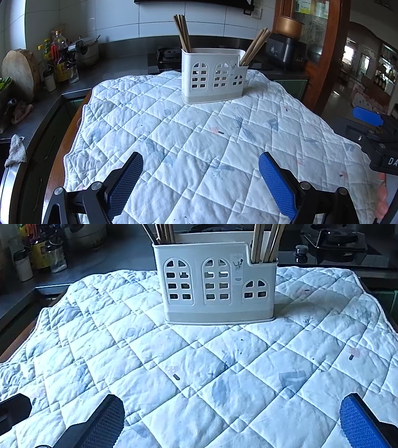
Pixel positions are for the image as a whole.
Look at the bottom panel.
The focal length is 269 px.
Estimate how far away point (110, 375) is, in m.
0.35
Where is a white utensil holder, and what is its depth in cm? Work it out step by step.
Position in the image: (216, 287)
Opposite edges: (160, 280), (275, 276)
Apparent size = √((275 - 160)² + (280 - 276)²) = 115 px
True size ≈ 18.7 cm
Distance = focal length · true size / apparent size = 269 · 18.7 / 115 = 43.7 cm
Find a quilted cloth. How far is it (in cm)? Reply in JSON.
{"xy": [232, 395], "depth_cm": 32.3}
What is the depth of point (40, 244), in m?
0.76
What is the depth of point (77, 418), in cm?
28.5
